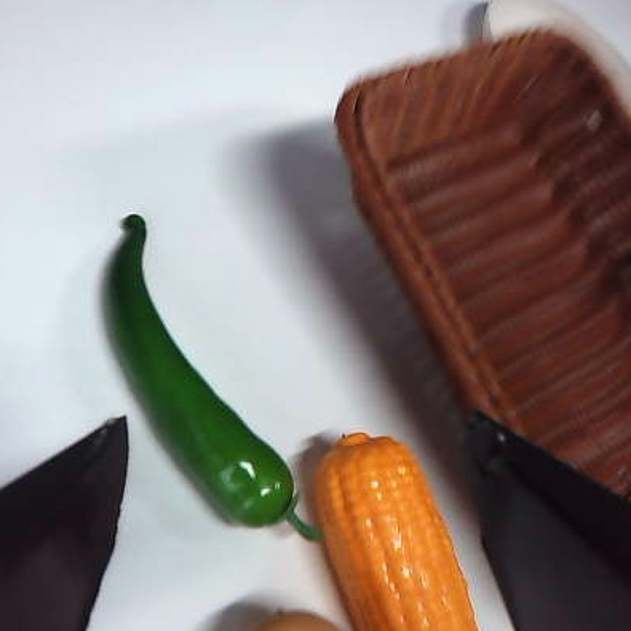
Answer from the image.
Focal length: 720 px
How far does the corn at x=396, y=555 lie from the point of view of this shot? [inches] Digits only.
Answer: 11.7
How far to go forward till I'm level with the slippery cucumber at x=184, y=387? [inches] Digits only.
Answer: 6.5
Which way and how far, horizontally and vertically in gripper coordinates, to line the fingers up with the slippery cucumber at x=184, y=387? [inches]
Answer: 1.9 left; 3.0 down
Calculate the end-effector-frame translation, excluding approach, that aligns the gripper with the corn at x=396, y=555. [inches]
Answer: 1.6 right; 5.2 down
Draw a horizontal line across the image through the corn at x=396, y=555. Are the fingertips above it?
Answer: yes
